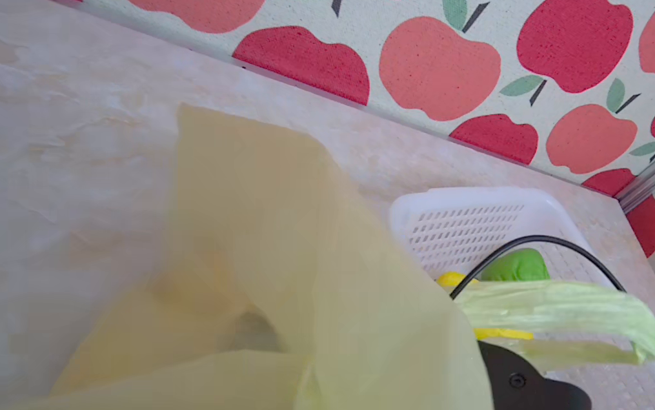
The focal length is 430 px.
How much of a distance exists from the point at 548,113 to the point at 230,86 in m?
0.495

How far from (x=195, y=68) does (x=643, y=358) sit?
0.497 metres

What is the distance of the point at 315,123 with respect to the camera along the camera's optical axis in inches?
21.89

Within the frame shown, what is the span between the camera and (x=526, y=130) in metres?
0.705

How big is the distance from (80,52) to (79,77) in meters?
0.033

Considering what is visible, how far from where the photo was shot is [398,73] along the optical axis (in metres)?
0.624

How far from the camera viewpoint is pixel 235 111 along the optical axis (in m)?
0.512

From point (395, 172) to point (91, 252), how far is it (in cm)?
33.7

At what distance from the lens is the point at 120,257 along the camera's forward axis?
1.211ft

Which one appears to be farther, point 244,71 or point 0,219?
point 244,71

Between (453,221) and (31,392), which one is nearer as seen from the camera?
(31,392)

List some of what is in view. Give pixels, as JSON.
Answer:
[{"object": "loose handle strip", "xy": [558, 308]}]

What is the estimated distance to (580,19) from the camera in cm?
57.6

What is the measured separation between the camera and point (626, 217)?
764mm

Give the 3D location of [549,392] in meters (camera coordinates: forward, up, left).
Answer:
(0.139, -0.063, -0.080)

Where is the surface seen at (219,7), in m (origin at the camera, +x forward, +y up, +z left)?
(0.556, 0.207, 0.114)

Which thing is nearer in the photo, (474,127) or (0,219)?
(0,219)

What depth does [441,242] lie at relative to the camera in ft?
1.428
